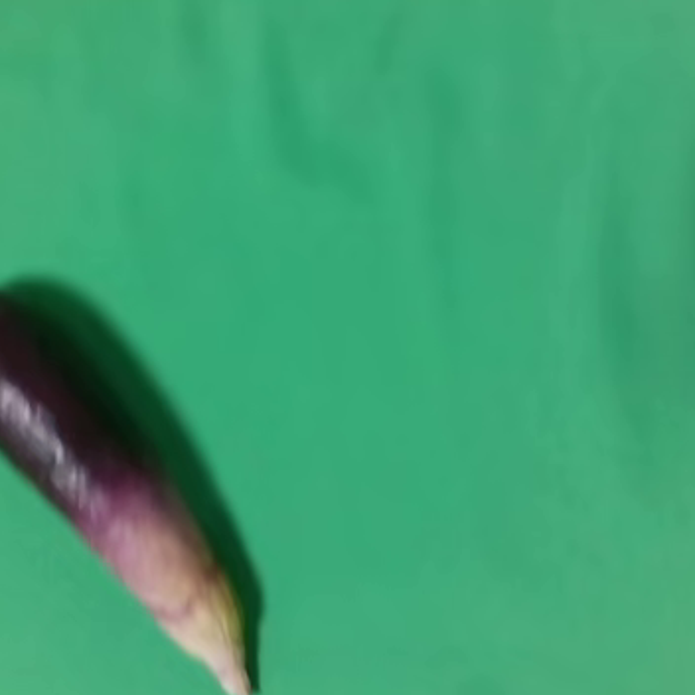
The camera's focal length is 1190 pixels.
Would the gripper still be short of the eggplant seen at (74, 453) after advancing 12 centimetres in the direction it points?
yes

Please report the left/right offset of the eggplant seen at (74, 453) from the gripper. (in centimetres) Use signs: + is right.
-7.2

